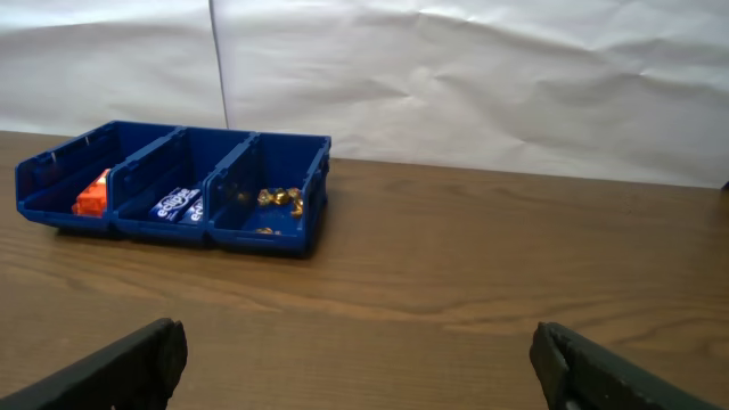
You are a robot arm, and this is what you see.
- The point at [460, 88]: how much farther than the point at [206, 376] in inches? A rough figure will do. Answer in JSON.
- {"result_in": 11}
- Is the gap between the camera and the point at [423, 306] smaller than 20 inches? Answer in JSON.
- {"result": true}
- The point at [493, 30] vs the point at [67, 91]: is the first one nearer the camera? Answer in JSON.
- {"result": true}
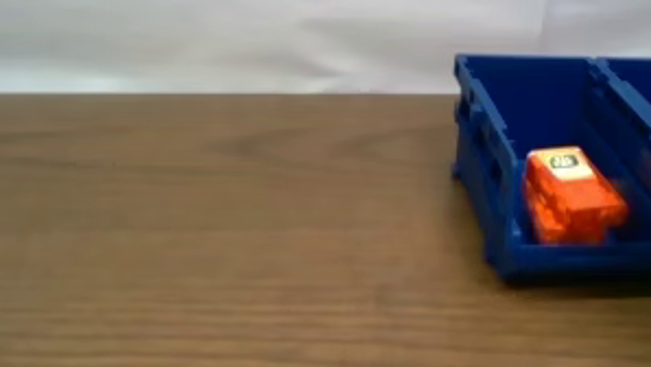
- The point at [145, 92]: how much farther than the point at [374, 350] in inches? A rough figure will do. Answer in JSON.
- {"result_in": 11}
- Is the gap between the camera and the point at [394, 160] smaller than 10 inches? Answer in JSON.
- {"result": false}
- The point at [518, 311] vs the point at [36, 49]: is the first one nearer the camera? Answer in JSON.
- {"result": true}
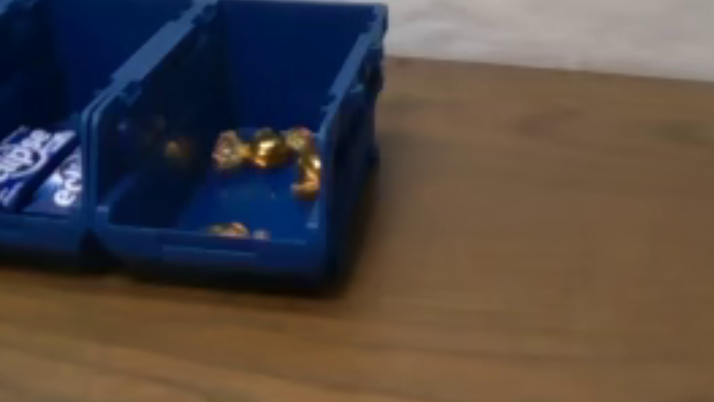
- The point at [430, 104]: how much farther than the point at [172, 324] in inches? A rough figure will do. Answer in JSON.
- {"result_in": 7}
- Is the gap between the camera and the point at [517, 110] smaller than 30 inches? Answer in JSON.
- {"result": true}
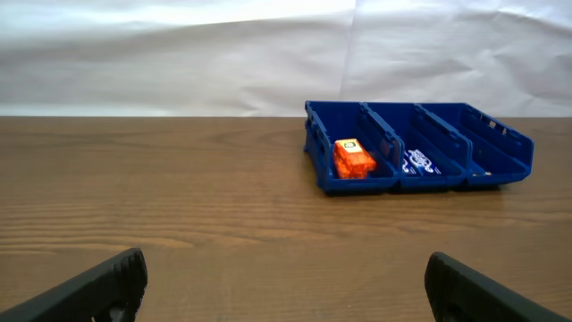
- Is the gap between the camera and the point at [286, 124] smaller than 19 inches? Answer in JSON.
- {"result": false}
